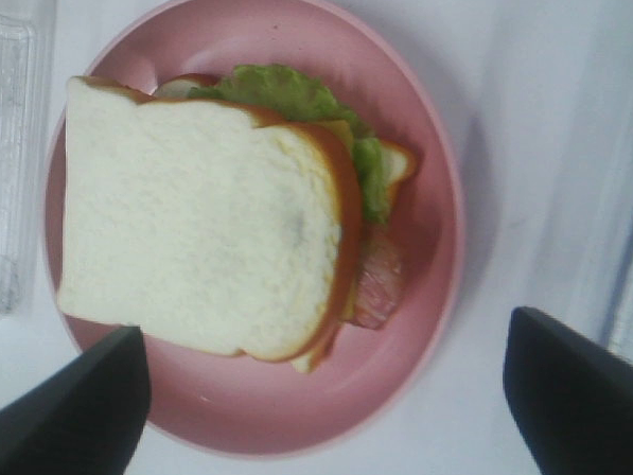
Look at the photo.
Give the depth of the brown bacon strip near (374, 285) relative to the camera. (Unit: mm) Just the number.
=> 208
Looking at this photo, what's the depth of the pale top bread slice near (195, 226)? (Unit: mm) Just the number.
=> 208
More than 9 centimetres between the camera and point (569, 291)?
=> yes
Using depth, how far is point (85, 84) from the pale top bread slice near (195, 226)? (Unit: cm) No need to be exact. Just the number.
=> 8
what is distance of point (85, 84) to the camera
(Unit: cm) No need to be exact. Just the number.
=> 22
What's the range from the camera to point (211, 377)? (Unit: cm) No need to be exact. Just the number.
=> 27
